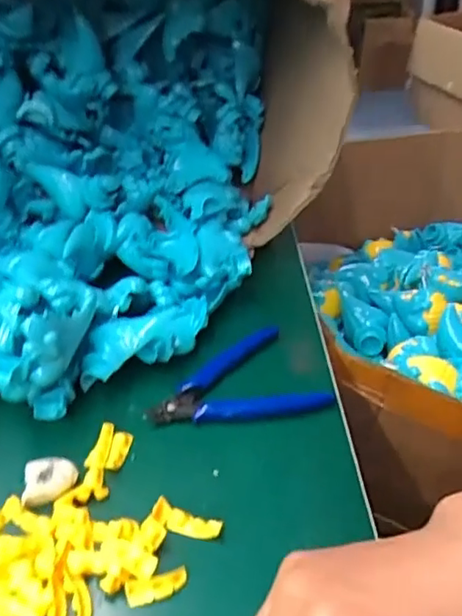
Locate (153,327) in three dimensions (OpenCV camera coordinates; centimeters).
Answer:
(-5.3, 1.4, 39.7)

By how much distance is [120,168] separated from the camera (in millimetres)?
559

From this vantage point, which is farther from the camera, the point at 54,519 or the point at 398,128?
the point at 398,128

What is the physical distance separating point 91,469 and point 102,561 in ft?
0.202

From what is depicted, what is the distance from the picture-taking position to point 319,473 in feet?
1.141

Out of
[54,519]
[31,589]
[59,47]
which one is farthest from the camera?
[59,47]

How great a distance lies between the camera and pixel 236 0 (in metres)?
0.529

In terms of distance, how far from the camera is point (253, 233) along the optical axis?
0.509m

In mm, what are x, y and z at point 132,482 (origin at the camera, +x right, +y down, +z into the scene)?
(-56, 100, 331)

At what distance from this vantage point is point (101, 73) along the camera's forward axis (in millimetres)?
542

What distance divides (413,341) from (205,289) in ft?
0.651

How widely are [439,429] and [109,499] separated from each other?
0.266 metres

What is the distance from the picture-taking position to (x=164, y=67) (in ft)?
1.932

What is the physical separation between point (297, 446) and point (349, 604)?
17.0 centimetres

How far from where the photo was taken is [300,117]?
54.7cm

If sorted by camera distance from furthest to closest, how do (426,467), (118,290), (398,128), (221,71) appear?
(398,128), (221,71), (426,467), (118,290)

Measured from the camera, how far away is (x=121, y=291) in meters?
0.432

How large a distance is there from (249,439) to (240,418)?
0.016m

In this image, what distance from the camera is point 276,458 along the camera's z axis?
35.2 cm

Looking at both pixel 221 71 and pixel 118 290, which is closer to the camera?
pixel 118 290

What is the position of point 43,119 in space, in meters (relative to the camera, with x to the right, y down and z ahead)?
(-0.168, -0.169, 0.524)

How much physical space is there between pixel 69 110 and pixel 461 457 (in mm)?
461
